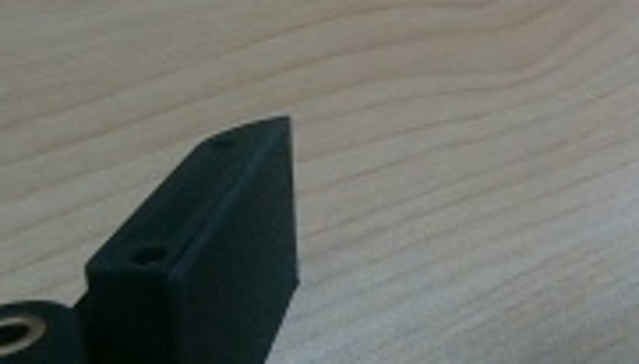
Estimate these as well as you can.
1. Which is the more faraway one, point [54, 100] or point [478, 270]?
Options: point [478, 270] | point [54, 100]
point [54, 100]
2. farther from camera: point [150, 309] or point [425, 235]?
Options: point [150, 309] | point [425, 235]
point [425, 235]
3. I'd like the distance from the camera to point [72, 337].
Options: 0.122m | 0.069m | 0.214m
0.069m
